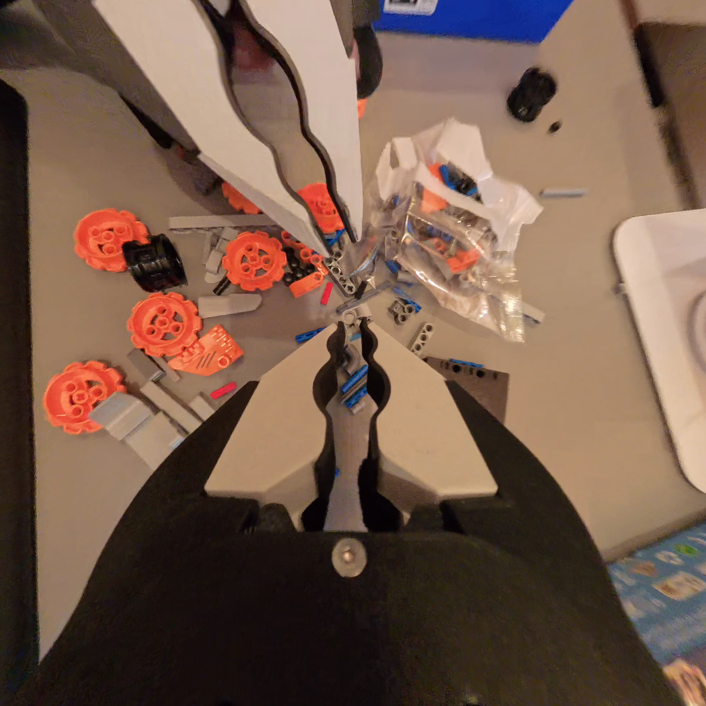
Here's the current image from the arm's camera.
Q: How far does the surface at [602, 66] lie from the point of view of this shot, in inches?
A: Around 10.7 inches.
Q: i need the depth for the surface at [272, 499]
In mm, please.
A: Estimated at 63 millimeters.
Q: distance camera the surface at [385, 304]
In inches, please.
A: I'd say 8.3 inches.
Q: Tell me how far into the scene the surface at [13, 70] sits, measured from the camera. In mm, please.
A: I'd say 196 millimeters.
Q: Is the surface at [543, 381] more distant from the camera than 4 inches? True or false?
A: true
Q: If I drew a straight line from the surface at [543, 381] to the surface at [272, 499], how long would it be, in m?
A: My estimate is 0.223 meters.
